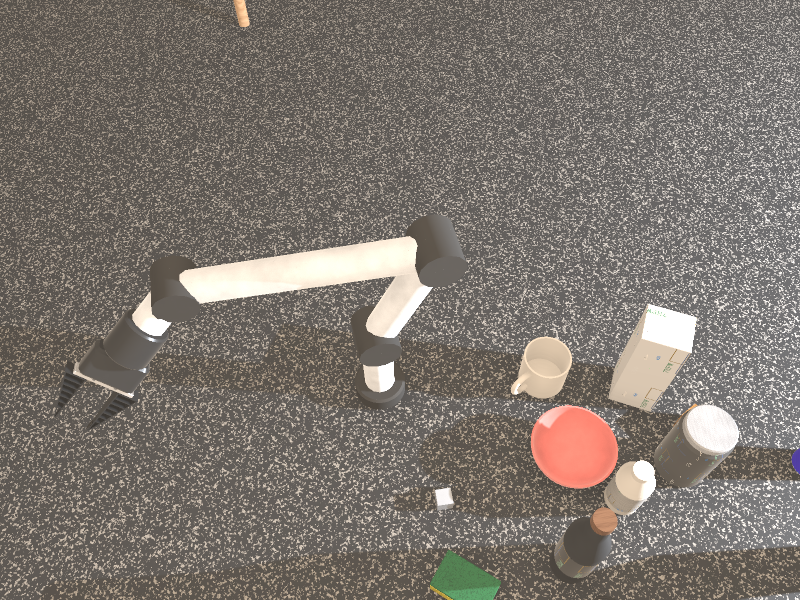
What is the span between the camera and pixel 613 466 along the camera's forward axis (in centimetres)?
105.1

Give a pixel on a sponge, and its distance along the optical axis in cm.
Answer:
(463, 580), 98.5 cm

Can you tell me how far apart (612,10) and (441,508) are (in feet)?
4.682

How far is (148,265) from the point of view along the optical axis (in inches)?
53.36

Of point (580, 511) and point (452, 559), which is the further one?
point (580, 511)

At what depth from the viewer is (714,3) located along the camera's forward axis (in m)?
1.818

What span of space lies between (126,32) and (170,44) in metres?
0.139

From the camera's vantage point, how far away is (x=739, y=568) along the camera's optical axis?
3.332ft

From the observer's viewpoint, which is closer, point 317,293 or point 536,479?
point 536,479

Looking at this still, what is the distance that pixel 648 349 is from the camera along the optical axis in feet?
3.341

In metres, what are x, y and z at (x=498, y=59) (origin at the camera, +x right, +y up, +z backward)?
(0.249, 0.608, -1.701)

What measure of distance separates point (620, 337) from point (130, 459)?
2.918 feet

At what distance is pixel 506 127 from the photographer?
156.2cm

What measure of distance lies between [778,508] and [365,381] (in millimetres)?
691

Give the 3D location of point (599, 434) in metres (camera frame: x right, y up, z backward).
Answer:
(0.329, -0.221, -1.108)

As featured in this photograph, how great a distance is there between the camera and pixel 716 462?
0.988 m

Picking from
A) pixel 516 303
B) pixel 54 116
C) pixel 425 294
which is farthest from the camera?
pixel 54 116

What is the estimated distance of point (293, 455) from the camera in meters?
1.127
